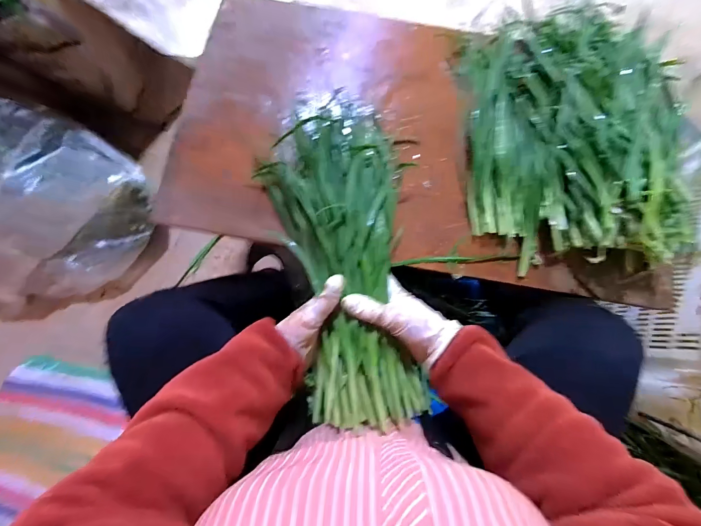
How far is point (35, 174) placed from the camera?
0.651 metres

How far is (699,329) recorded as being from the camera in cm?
51.7

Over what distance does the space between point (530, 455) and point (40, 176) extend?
0.930 m

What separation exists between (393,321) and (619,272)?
375 mm

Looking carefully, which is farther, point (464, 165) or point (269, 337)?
point (464, 165)

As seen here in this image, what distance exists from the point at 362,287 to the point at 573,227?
320 mm

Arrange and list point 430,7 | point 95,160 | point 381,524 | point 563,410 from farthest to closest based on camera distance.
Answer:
point 430,7 → point 95,160 → point 563,410 → point 381,524

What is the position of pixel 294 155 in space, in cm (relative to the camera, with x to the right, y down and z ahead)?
(-7.3, -13.8, 41.7)

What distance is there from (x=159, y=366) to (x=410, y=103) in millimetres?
509

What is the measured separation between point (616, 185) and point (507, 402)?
328mm

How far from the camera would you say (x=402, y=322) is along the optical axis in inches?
13.65

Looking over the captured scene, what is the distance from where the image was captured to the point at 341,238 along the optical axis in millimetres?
377

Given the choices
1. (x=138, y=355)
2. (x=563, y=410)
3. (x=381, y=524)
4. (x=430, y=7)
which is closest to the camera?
(x=381, y=524)

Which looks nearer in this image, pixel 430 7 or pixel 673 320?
pixel 673 320

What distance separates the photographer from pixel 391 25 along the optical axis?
563mm

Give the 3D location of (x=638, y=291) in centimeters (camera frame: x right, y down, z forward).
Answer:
(42.3, 4.2, 47.5)

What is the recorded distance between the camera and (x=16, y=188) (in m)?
0.639

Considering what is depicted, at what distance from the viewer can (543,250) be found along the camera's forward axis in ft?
1.545

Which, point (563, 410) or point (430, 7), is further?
point (430, 7)

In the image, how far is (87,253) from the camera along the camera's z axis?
0.738 metres

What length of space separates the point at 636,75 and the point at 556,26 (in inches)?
6.28

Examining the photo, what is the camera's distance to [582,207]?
441mm

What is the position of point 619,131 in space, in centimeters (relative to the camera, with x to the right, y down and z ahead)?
(35.6, -17.4, 42.9)
